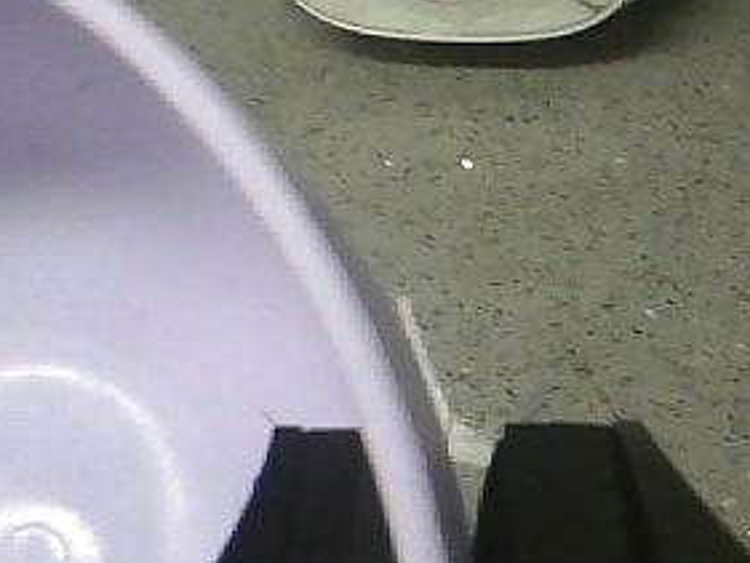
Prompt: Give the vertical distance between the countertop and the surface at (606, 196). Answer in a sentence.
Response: Its height is 0.0 centimeters.

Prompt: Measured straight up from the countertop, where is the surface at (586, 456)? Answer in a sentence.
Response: It's 27.1 centimeters up.

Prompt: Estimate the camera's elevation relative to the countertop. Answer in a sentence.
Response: The camera is at 36.4 centimeters.

